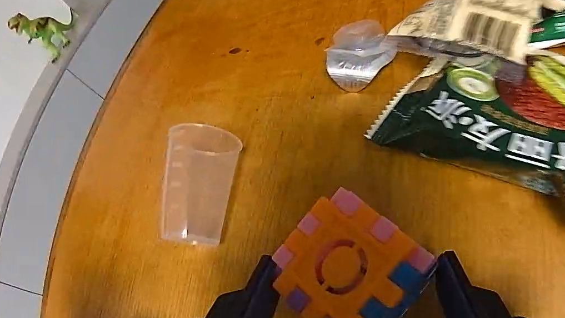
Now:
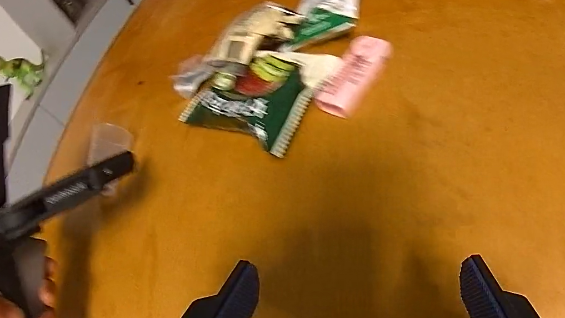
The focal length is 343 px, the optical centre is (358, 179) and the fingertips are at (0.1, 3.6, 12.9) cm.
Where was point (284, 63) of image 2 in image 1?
out of view
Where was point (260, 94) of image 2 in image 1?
out of view
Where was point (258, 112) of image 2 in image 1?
out of view
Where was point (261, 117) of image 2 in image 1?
out of view
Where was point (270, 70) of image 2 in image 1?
out of view
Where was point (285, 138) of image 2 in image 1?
out of view
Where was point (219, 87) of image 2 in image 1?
[469, 93]
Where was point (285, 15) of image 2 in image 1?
out of view
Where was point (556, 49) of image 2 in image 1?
out of view
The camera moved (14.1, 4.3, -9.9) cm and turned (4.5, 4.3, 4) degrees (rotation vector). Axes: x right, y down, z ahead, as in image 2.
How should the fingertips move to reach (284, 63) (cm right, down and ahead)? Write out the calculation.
In image 1: out of view, so can't triangulate
Depth ≈ 23.2 cm
Right of the camera ≈ -5.4 cm
Down from the camera ≈ -8.4 cm
From the fingertips = (right, down, depth) − fingertips = (-5.4, -8.4, 23.2) − (0.1, 3.6, 12.9) = (-5.5, -12.0, 10.3) cm
Between the fingers? no
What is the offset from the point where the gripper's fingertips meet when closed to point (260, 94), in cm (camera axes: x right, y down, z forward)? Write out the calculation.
In image 1: out of view, so can't triangulate
Depth ≈ 22.2 cm
Right of the camera ≈ -6.7 cm
Down from the camera ≈ -5.8 cm
From the fingertips = (right, down, depth) − fingertips = (-6.7, -5.8, 22.2) − (0.1, 3.6, 12.9) = (-6.8, -9.4, 9.3) cm
Between the fingers? no
